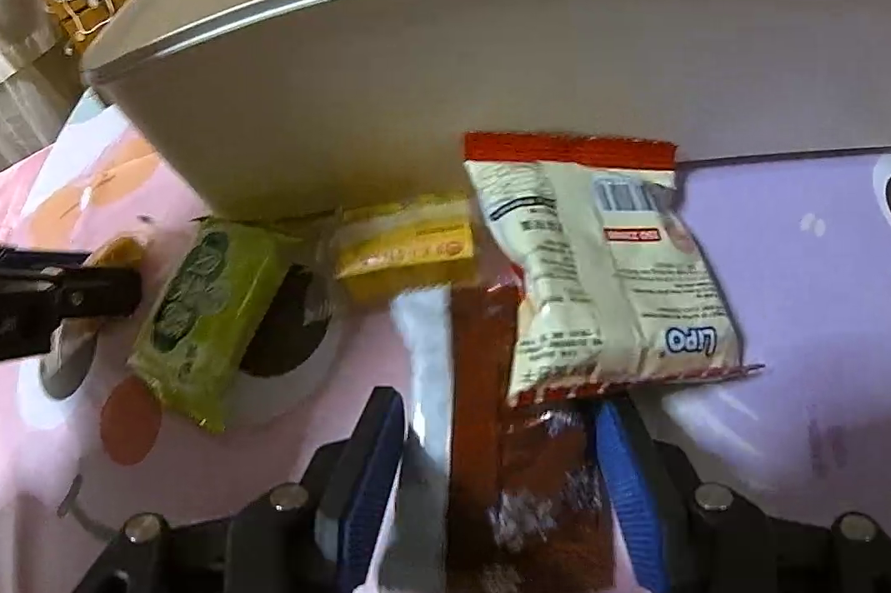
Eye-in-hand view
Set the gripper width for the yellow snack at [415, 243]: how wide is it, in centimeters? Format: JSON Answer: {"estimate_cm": 2.7}
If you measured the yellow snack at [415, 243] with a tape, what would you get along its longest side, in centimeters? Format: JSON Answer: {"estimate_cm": 4.2}
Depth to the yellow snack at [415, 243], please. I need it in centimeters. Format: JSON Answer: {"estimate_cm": 14.5}
